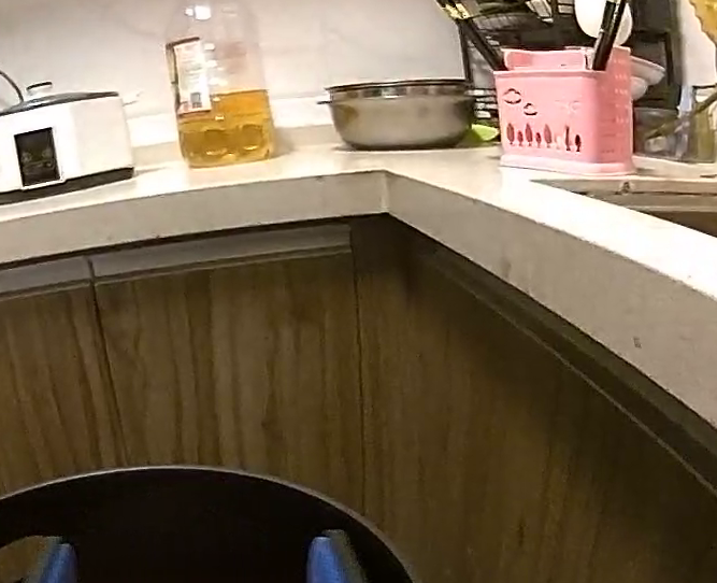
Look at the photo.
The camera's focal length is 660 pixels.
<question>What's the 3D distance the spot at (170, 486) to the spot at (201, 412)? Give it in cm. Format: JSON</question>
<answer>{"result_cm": 49.0}</answer>
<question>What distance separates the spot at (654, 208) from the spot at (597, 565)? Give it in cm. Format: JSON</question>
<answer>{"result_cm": 39.7}</answer>
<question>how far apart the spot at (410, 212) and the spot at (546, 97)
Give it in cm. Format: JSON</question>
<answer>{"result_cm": 21.0}</answer>
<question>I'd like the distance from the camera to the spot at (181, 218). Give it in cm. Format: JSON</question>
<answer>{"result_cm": 67.6}</answer>
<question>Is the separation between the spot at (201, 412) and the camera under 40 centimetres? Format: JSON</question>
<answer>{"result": false}</answer>
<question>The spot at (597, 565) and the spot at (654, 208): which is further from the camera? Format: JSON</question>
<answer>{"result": "spot at (654, 208)"}</answer>
